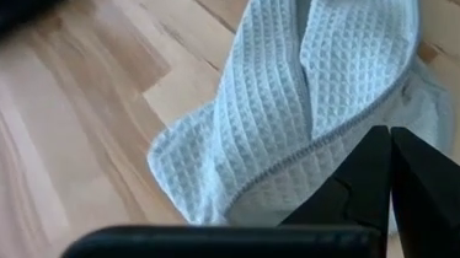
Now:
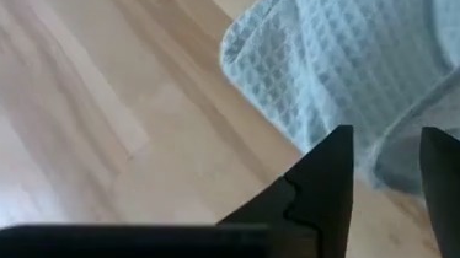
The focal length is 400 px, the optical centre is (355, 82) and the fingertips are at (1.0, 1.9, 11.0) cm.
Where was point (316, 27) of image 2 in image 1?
[222, 131]
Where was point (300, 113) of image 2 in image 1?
[202, 202]
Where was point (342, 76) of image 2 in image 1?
[233, 168]
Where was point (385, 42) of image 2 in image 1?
[271, 146]
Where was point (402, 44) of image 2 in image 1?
[284, 149]
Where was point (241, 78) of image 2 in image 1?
[160, 171]
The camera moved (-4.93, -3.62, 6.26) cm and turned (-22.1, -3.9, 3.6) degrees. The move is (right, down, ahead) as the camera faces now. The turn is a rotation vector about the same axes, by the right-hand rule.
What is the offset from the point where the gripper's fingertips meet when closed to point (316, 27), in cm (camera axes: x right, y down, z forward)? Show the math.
Same point in image 1: (222, 131)
Lens distortion: small
With the camera's turn undone = (222, 131) rotated by (22.1, 3.9, -3.6) degrees = (248, -18)
Disparity in x = 248 - 316 = -68 px
Pixels from centre = 248 - 355 = -107 px
Depth = (focal length * move right - pixels from centre * move ahead) / disparity = (400 * (-4.93) - (-107) * 6.26) / (-68) = (-1972 - (-669.82)) / (-68) = -1302.18 / (-68) = 19.1 cm
Right of the camera = (x - centre x) * depth / focal length = (316 - 355) * 19.1 / 400 = -1.9 cm
Down from the camera = (y - centre y) * depth / focal length = (27 - 82) * 19.1 / 400 = -2.6 cm
Offset = (right, down, depth) - fingertips = (-1.9, -2.6, 19.1) - (1.0, 1.9, 11.0) = (-2.9, -4.5, 8.1) cm
Between the fingers? no
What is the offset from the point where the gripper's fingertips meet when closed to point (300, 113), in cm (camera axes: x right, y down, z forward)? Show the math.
Same point in image 1: (202, 202)
Lens distortion: small
With the camera's turn undone = (202, 202) rotated by (22.1, 3.9, -3.6) degrees = (241, 51)
Disparity in y = 51 - 113 = -62 px
Pixels from centre = 51 - 82 = -31 px
Depth = (focal length * move down - pixels from centre * move ahead) / disparity = (400 * (-3.62) - (-31) * 6.26) / (-62) = (-1448 - (-194.06)) / (-62) = -1253.94 / (-62) = 20.2 cm
Right of the camera = (x - centre x) * depth / focal length = (300 - 355) * 20.2 / 400 = -2.8 cm
Down from the camera = (y - centre y) * depth / focal length = (113 - 82) * 20.2 / 400 = 1.6 cm
Offset = (right, down, depth) - fingertips = (-2.8, 1.6, 20.2) - (1.0, 1.9, 11.0) = (-3.8, -0.3, 9.2) cm
Between the fingers? no
